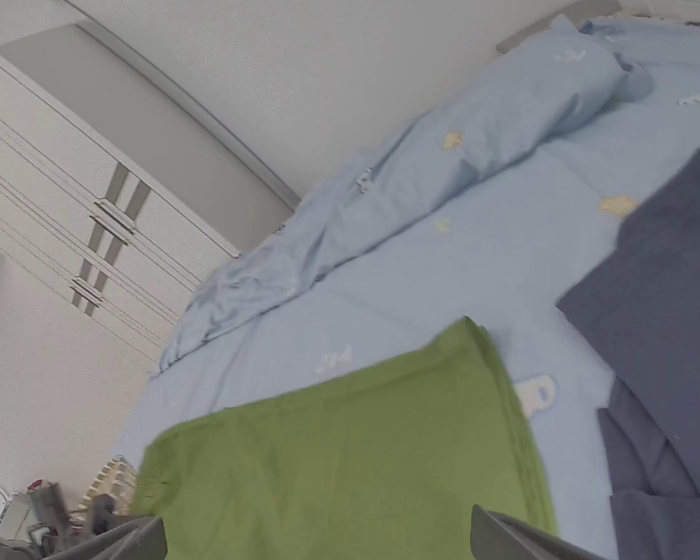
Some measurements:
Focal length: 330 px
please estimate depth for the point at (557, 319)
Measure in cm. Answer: 23.1 centimetres
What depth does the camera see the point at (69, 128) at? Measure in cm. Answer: 105.9 centimetres
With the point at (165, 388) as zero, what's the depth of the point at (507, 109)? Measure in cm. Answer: -46.0 centimetres
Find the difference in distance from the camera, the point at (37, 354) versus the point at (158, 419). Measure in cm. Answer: 114.9 centimetres
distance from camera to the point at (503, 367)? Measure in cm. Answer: 23.1 centimetres
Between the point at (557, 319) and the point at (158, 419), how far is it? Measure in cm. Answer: 89.8 centimetres
